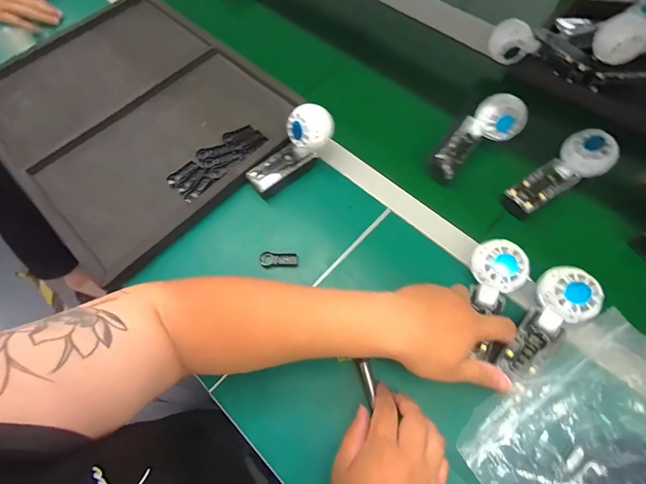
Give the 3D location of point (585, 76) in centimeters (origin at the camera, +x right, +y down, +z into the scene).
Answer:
(44.0, -27.7, 56.0)

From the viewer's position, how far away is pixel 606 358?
353 millimetres

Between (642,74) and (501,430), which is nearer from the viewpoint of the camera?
(501,430)

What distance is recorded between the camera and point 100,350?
0.833 feet

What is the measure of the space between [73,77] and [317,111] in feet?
1.734

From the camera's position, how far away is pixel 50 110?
607mm

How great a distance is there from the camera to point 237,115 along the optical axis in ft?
2.305

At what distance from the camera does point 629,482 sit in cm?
33.7

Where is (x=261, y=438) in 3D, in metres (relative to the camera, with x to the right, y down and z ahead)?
(-0.072, 0.231, 0.391)

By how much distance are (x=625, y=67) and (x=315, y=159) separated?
0.523 metres

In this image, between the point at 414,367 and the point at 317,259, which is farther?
the point at 317,259

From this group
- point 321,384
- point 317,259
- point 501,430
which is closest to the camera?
point 501,430

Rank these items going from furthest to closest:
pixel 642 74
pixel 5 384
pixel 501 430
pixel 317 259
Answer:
pixel 642 74, pixel 317 259, pixel 501 430, pixel 5 384

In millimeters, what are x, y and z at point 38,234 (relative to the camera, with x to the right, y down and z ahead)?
(-1438, -37, 1684)

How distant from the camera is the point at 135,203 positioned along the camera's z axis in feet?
1.701

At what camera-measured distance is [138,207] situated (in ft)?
1.683

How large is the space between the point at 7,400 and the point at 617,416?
19.04 inches

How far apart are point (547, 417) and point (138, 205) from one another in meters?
0.584

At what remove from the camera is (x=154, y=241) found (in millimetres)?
477

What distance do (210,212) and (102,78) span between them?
391mm

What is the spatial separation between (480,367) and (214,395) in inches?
12.14

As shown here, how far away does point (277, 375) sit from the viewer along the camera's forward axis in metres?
0.419
